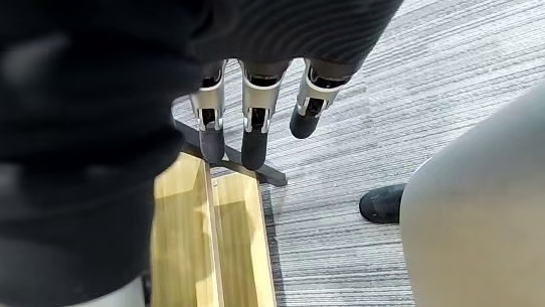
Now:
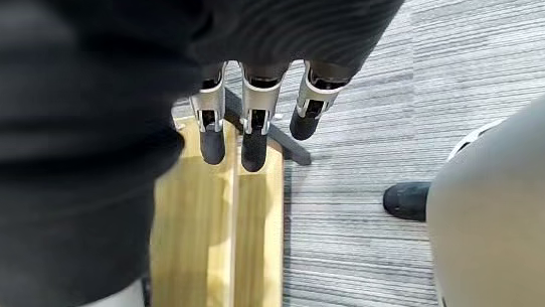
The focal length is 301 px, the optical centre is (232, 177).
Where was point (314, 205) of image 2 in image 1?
[296, 223]
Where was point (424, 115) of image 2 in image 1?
[382, 123]
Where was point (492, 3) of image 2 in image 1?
[425, 14]
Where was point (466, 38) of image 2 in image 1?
[407, 49]
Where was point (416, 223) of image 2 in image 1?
[395, 226]
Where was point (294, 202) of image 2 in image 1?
[277, 223]
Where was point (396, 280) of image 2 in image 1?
[388, 285]
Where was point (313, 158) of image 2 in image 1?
[288, 178]
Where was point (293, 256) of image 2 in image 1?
[284, 277]
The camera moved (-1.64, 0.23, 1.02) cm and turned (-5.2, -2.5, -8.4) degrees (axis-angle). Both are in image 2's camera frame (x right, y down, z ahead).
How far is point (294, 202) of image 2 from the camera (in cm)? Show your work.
In image 1: (277, 223)
Lens distortion: small
Without the rotation = (277, 223) rotated by (5.2, 2.5, 8.4) degrees = (285, 203)
Disparity in x = 285 - 294 = -9 px, too small to triangulate
Depth by eye ≈ 60.9 cm
